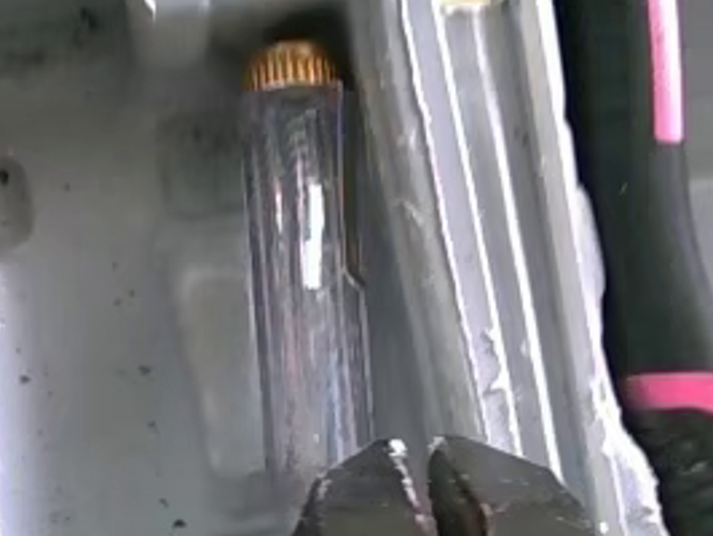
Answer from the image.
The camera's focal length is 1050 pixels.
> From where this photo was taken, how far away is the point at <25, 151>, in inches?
The point at <25, 151> sits about 5.0 inches away.
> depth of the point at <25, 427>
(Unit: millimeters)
The point at <25, 427> sits about 122 millimeters away.
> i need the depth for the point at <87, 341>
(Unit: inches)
It's roughly 4.9 inches from the lens.
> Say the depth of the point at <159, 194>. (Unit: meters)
The point at <159, 194> sits about 0.127 meters away.
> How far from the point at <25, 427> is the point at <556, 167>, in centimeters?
I'd say 6.8 centimeters.
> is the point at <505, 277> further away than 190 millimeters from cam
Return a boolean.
False
